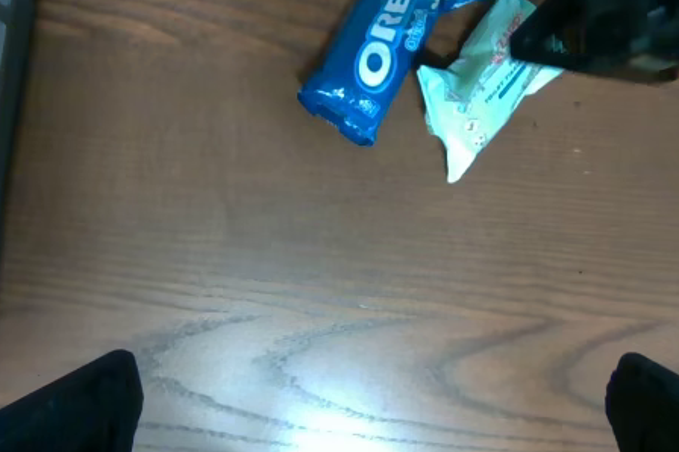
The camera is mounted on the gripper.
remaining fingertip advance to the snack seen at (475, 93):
24.7 cm.
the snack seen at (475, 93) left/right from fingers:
Right: 6.7 cm.
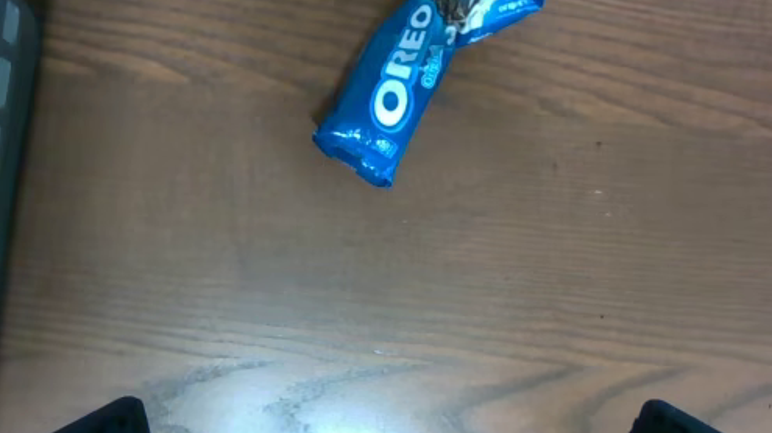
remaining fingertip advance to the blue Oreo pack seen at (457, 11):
28.0 cm.
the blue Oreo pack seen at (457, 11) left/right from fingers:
Right: 4.4 cm.
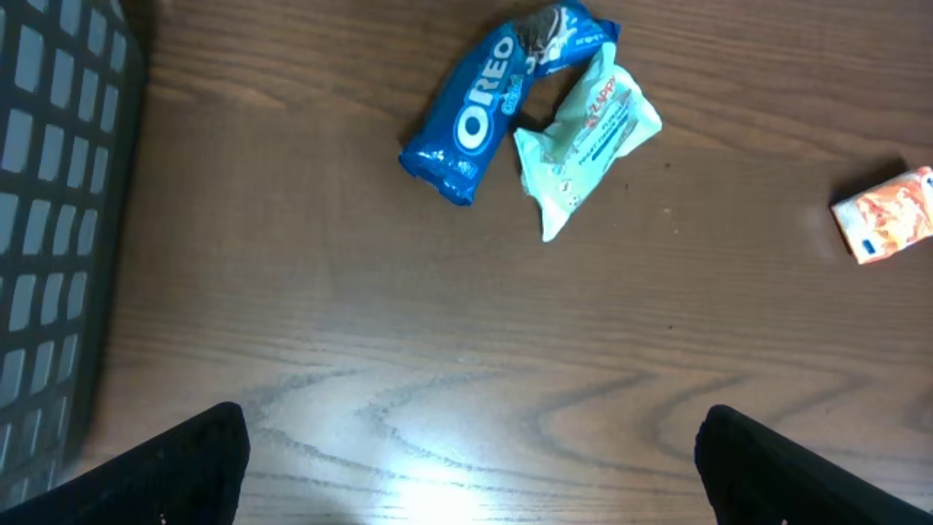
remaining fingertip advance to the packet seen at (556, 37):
27.8 cm.
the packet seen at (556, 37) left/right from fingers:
Right: 5.7 cm.
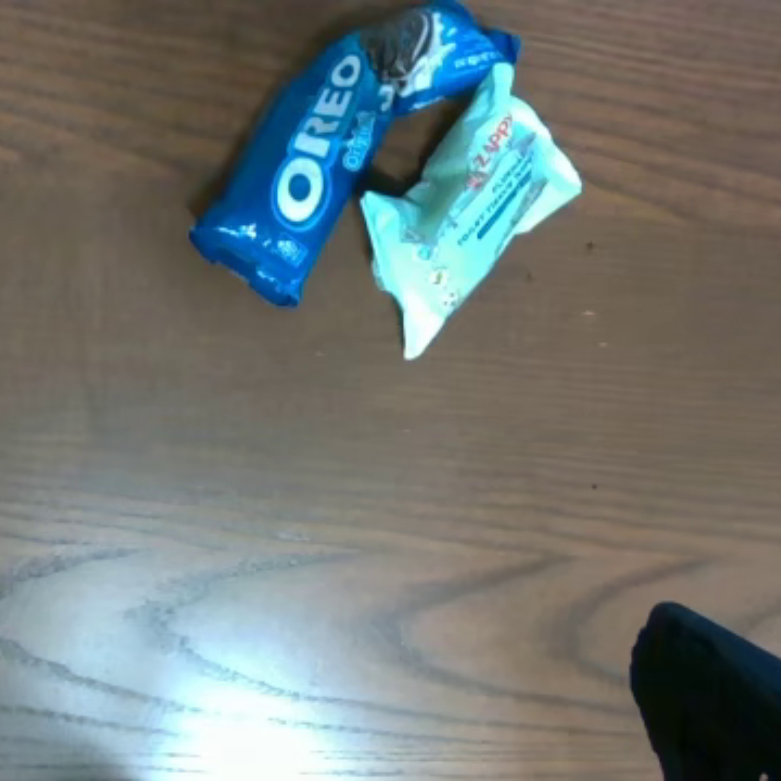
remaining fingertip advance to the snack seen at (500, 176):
26.0 cm.
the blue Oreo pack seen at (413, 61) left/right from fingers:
Right: 5.3 cm.
